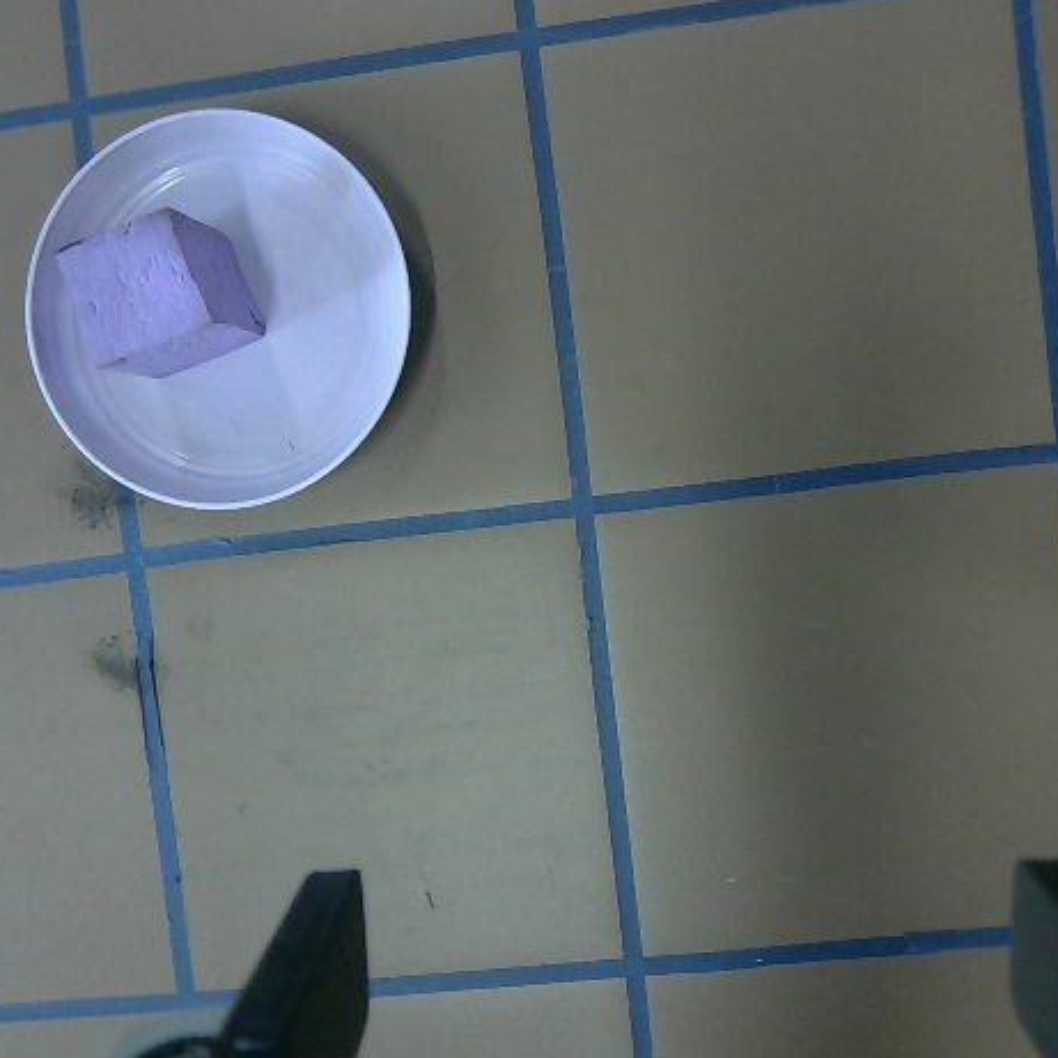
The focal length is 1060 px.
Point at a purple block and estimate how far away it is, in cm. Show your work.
Pixel: (161, 294)
Endpoints: (80, 325), (238, 262)
Apparent span = sqrt((238 - 80)^2 + (325 - 262)^2) = 170 px
Physical span ≈ 8.2 cm
Distance = focal length * physical span / apparent span = 1060 * 8.2 / 170 = 51.1 cm
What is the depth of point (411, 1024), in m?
0.55
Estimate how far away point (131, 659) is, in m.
0.56
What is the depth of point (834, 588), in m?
0.53
